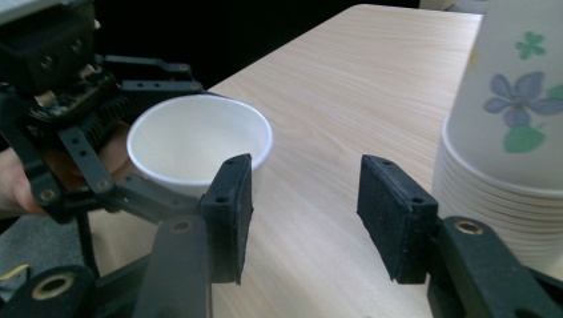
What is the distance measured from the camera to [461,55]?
0.37 meters

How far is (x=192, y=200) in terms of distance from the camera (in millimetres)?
135

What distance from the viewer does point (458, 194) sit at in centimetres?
14.8

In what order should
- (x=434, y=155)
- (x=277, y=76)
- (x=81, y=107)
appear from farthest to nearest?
1. (x=277, y=76)
2. (x=434, y=155)
3. (x=81, y=107)

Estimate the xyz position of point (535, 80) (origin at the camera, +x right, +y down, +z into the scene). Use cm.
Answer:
(8.6, -2.7, 9.7)

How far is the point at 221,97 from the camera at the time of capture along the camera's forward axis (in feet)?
0.57

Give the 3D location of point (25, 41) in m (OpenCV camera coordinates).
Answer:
(-0.119, -0.055, 0.133)

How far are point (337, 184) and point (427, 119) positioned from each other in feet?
0.41

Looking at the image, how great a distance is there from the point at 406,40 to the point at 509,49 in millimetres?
380

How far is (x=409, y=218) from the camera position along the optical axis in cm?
7.2

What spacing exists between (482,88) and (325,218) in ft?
0.55

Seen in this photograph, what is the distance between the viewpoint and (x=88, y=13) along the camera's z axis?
0.15m

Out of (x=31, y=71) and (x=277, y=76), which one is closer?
(x=31, y=71)

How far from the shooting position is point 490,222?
0.14m

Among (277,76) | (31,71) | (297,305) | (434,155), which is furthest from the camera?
(277,76)

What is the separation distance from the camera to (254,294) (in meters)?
0.22

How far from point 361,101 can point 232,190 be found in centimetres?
31.2

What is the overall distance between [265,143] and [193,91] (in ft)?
0.22

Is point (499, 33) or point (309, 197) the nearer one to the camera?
point (499, 33)

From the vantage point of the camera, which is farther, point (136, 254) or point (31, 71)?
point (136, 254)

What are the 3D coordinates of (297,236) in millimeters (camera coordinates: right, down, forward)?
(14, 66, 249)

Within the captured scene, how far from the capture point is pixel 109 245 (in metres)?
0.29

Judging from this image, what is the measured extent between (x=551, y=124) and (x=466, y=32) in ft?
1.27
